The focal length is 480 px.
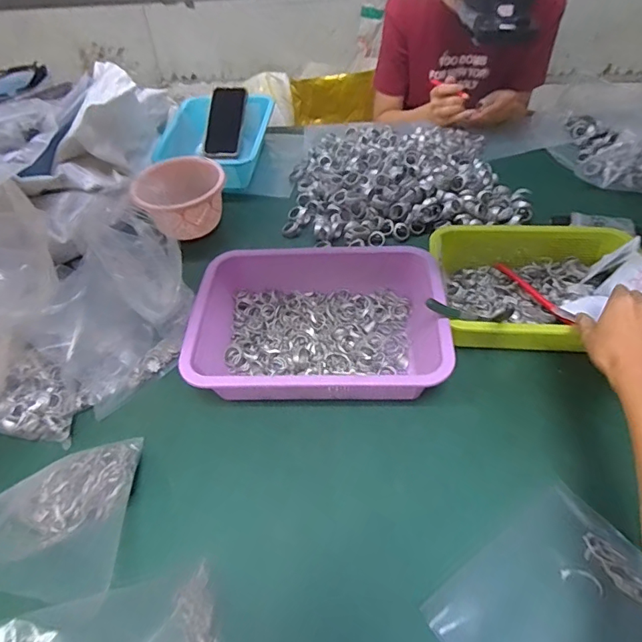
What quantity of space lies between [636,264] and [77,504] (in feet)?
2.28

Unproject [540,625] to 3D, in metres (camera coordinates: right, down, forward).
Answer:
(0.188, 0.261, 0.408)

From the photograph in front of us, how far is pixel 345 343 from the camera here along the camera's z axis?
0.62m

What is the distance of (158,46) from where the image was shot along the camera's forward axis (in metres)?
1.78

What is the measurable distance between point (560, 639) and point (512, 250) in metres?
0.49

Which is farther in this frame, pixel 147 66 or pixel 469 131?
pixel 147 66

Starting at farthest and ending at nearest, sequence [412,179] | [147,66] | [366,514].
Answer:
1. [147,66]
2. [412,179]
3. [366,514]

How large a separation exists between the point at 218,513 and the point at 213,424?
111 millimetres

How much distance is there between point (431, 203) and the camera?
2.580 ft

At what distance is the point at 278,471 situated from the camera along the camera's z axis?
1.727 feet

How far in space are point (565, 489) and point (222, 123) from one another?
2.941ft

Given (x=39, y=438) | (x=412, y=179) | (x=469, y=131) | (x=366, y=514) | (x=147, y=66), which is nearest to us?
(x=366, y=514)

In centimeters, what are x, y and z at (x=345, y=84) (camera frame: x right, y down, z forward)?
(7.4, -70.9, 144.4)

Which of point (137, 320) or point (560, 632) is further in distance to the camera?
point (137, 320)

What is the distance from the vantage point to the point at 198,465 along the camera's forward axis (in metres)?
0.54

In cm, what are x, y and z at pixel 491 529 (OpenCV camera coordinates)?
(16.6, 20.3, 46.5)

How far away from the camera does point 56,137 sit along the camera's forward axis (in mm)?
720

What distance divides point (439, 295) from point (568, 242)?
23.5 cm

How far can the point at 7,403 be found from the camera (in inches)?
21.78

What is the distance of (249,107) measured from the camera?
0.99 meters

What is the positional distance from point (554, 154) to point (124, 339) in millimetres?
812

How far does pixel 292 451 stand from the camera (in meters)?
0.54

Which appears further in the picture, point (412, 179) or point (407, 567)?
point (412, 179)
